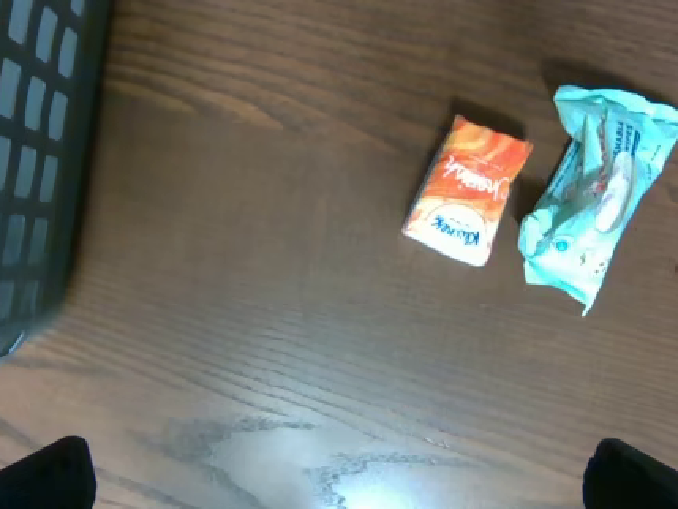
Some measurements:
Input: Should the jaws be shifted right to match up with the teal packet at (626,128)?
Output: yes
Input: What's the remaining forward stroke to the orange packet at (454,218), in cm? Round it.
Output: 20 centimetres
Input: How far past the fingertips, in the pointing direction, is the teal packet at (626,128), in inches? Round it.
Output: 8 inches
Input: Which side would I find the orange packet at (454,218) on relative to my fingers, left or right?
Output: right
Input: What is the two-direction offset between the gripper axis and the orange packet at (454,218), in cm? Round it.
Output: right by 7 centimetres / down by 2 centimetres
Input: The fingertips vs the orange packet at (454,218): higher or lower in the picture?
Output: lower
